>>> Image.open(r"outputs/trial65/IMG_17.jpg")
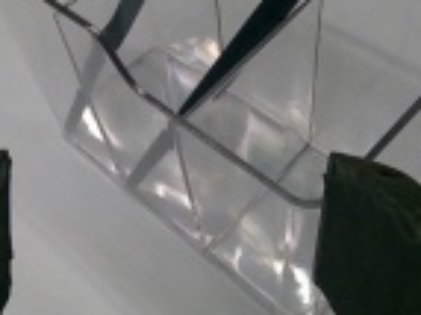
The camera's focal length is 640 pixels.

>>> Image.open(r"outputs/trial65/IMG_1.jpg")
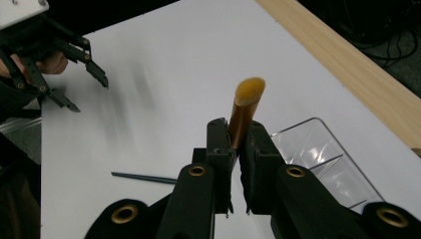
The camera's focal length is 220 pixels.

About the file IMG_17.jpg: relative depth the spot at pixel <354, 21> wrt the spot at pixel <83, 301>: -0.039 m
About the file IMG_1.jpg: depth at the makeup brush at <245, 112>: 0.086 m
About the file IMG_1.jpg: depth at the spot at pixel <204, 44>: 0.446 m
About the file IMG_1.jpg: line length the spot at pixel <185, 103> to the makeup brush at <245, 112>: 0.297 m
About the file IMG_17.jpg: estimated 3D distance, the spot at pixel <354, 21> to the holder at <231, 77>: 0.039 m
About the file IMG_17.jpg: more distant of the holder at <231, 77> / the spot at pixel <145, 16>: the spot at pixel <145, 16>
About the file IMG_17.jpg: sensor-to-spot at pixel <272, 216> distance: 0.159 m
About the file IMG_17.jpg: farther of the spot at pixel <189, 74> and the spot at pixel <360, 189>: the spot at pixel <189, 74>
